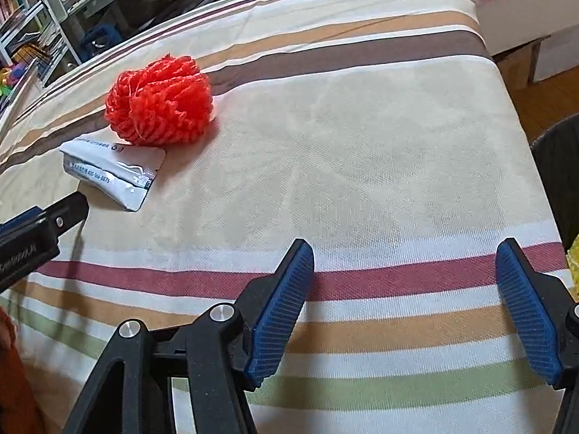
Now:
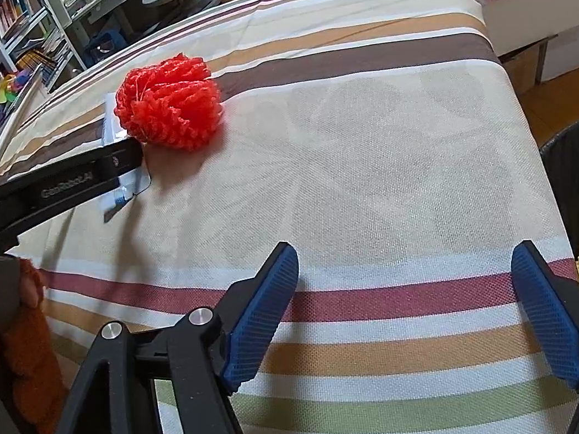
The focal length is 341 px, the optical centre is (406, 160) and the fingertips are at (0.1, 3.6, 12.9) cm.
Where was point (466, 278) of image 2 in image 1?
[456, 258]
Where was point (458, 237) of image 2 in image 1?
[450, 220]
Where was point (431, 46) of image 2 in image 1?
[426, 42]
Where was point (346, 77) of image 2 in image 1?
[345, 71]
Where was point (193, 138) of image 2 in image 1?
[189, 130]
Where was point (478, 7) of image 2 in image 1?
[472, 6]
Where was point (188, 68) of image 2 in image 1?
[178, 66]
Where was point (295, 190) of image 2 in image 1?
[294, 176]
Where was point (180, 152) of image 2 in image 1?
[178, 143]
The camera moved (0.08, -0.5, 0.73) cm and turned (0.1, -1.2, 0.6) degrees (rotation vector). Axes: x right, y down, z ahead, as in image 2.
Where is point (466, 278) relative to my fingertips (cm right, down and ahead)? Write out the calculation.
In image 1: (456, 258)
Lens distortion: small
With the camera's turn undone = (456, 258) rotated by (-0.1, 1.2, -0.6) degrees = (464, 258)
Parallax in y = 258 - 278 = -20 px
Pixels from centre = 258 - 160 = 98 px
Depth = (focal length * move down - pixels from centre * move ahead) / parallax = (341 * (-0.5) - 98 * 0.73) / (-20) = (-170.5 - 71.54) / (-20) = -242.04 / (-20) = 12.1 cm
Right of the camera ~ 2.3 cm
Down from the camera ~ 4.4 cm
Offset = (right, down, depth) - fingertips = (2.3, 4.4, 12.1) - (0.1, 3.6, 12.9) = (2.2, 0.8, -0.8) cm
Between the fingers? maybe
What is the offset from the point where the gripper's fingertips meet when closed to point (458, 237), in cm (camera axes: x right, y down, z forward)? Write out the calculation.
In image 1: (450, 220)
Lens distortion: small
With the camera's turn undone = (450, 220) rotated by (-0.1, 1.2, -0.6) degrees = (458, 220)
Parallax in y = 220 - 237 = -17 px
Pixels from centre = 220 - 160 = 60 px
Depth = (focal length * move down - pixels from centre * move ahead) / parallax = (341 * (-0.5) - 60 * 0.73) / (-17) = (-170.5 - 43.8) / (-17) = -214.3 / (-17) = 12.6 cm
Right of the camera = (x - centre x) * depth / focal length = (458 - 406) * 12.6 / 341 = 1.9 cm
Down from the camera = (y - centre y) * depth / focal length = (237 - 160) * 12.6 / 341 = 2.8 cm
Offset = (right, down, depth) - fingertips = (1.9, 2.8, 12.6) - (0.1, 3.6, 12.9) = (1.8, -0.8, -0.3) cm
Between the fingers? yes
